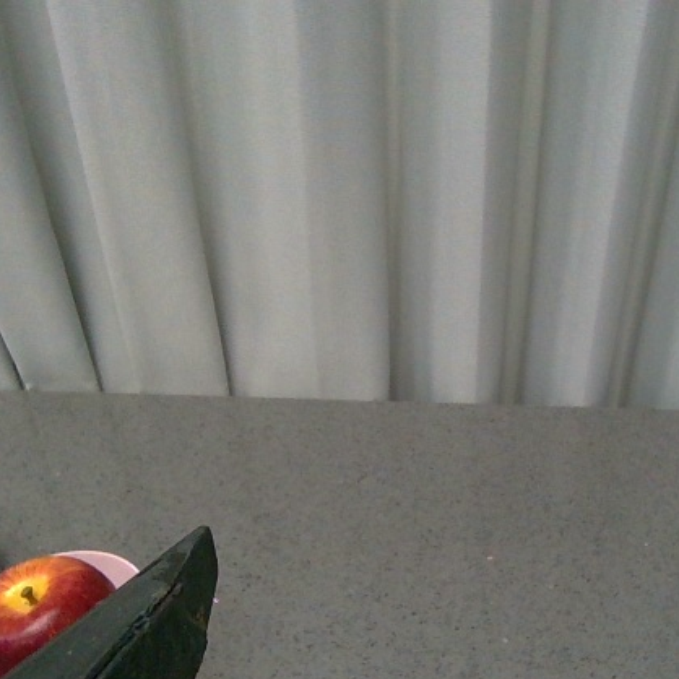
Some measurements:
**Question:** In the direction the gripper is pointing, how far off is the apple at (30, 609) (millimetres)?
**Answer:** Something like 165 mm.

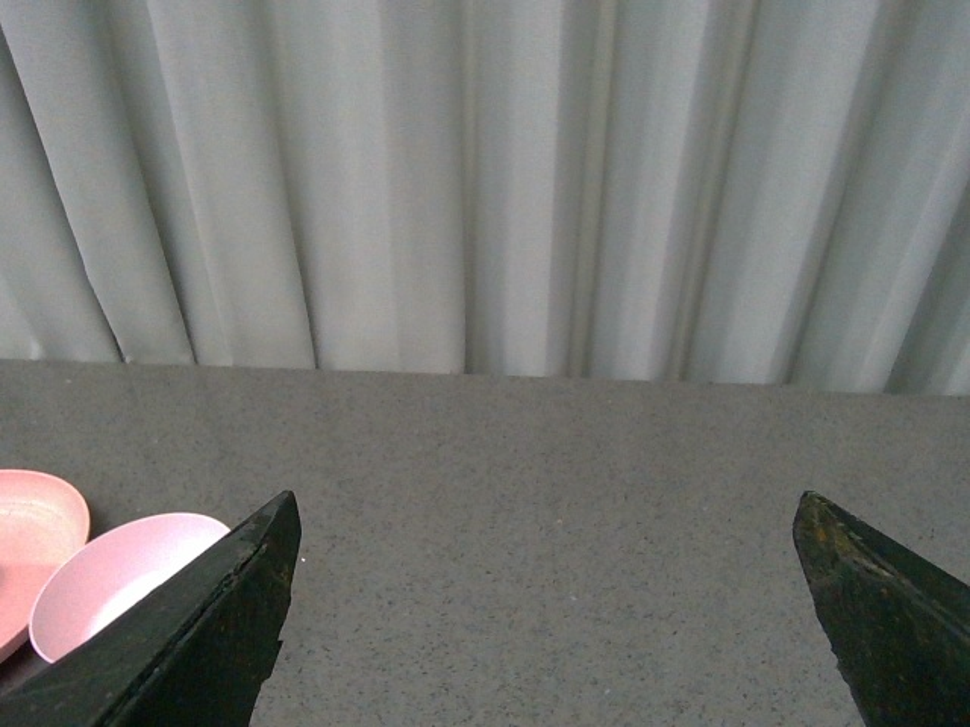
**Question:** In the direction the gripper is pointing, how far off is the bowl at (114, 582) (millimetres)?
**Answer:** Something like 209 mm.

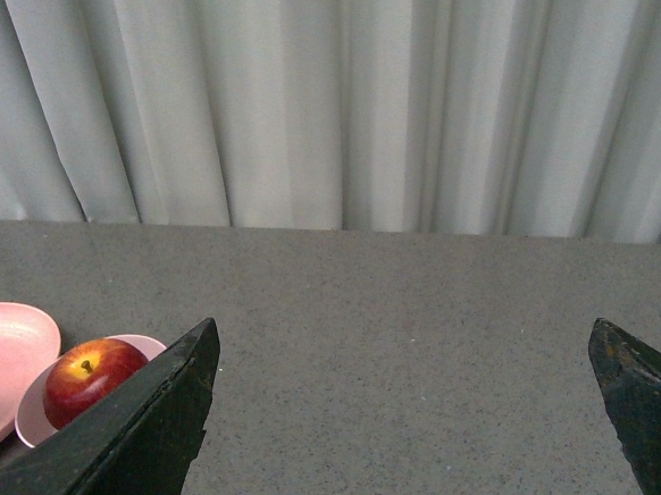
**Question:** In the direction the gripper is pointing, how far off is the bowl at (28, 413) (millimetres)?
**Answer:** Something like 167 mm.

